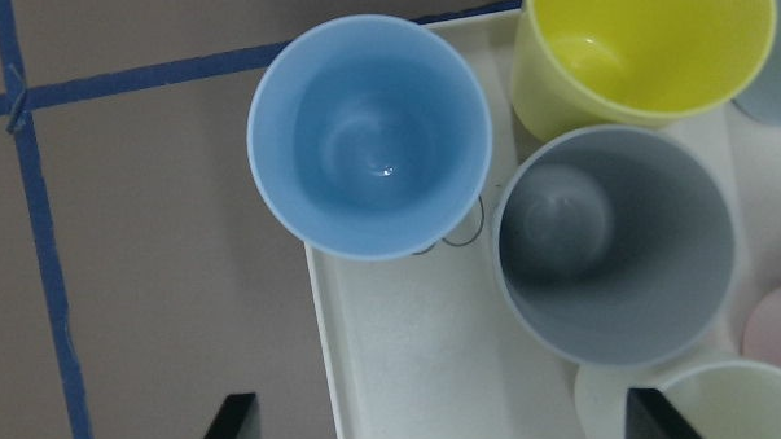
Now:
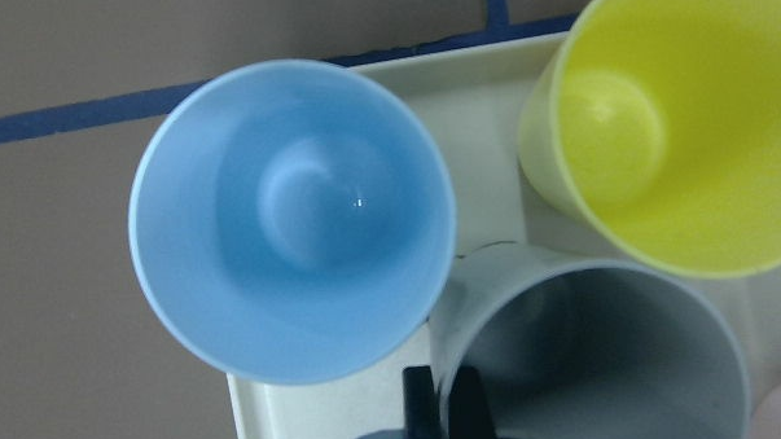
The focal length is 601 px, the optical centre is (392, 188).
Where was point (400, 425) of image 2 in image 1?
[451, 327]
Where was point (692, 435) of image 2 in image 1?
[694, 296]
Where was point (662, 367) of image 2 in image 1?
[670, 252]
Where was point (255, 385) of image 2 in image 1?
[330, 294]
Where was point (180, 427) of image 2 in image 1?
[266, 331]
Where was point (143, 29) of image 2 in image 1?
out of view
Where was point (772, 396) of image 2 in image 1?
[761, 299]
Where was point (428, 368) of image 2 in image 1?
on the gripper
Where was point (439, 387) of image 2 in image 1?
on the gripper
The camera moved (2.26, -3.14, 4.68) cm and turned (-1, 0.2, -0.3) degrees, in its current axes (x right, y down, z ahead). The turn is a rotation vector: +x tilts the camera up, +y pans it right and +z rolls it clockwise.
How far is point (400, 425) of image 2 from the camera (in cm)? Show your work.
Match in image 1: (451, 327)
Lens distortion: small
Corrected for the turn = (451, 327) rotated by (1, -0.2, 0.3) degrees = (448, 316)
Disparity in y = 316 - 425 = -109 px
Pixels from centre = 316 - 188 = 128 px
Depth = (focal length × move down - pixels from centre × move ahead) / disparity = (601 × (-3.14) - 128 × 4.68) / (-109) = (-1887.14 - 599.04) / (-109) = -2486.18 / (-109) = 22.8 cm
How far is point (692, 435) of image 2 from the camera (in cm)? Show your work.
Match in image 1: (694, 296)
Lens distortion: small
Corrected for the turn = (694, 296) rotated by (1, -0.2, 0.3) degrees = (690, 287)
Disparity in y = 287 - 435 = -148 px
Pixels from centre = 287 - 188 = 99 px
Depth = (focal length × move down - pixels from centre × move ahead) / disparity = (601 × (-3.14) - 99 × 4.68) / (-148) = (-1887.14 - 463.32) / (-148) = -2350.46 / (-148) = 15.9 cm
